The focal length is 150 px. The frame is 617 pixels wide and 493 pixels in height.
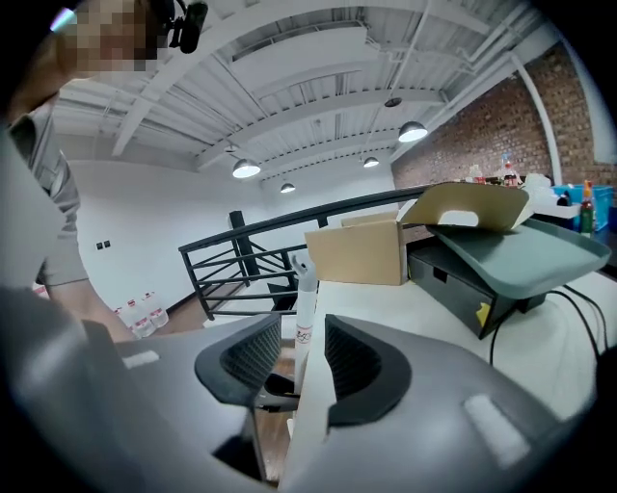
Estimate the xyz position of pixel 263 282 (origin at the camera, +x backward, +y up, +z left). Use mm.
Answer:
(-2462, -686, 735)

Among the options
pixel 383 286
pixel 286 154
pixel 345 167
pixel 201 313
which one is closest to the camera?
pixel 383 286

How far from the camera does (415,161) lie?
3.509m

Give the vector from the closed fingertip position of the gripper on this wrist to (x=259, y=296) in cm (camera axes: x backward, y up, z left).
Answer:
(-108.3, -40.1, 38.8)

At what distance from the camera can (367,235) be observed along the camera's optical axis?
0.286 m

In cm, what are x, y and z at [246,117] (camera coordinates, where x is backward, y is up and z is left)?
(-206.0, 229.6, 107.9)

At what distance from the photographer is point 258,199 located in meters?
5.474

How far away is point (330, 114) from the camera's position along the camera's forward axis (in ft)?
6.994

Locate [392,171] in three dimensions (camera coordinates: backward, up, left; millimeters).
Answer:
(-5094, 2939, -3566)

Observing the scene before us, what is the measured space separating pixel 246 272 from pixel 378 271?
7.397ft

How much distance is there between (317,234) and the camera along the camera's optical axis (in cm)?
35.8

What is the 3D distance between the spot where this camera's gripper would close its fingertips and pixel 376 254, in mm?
237

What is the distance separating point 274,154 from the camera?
152.86 inches

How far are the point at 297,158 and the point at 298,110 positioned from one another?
195.1 centimetres

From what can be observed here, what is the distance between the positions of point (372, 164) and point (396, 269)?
16.510 ft

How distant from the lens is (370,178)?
16.877 ft

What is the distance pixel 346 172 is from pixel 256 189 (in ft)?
11.635

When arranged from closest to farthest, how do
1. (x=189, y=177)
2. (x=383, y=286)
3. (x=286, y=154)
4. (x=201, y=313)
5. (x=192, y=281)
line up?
1. (x=383, y=286)
2. (x=192, y=281)
3. (x=201, y=313)
4. (x=189, y=177)
5. (x=286, y=154)

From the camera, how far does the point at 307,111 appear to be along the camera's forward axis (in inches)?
82.13

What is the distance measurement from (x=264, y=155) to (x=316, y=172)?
88.67 inches

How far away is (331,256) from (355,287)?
93mm

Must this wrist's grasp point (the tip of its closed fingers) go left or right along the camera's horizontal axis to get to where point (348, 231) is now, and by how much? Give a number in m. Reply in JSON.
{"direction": "right", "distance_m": 0.100}

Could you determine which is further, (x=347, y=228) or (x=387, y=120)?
(x=387, y=120)

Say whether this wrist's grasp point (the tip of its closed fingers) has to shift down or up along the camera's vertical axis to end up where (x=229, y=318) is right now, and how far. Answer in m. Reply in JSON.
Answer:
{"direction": "down", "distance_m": 0.750}

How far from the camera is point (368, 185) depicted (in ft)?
17.124

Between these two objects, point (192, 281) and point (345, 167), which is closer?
point (192, 281)
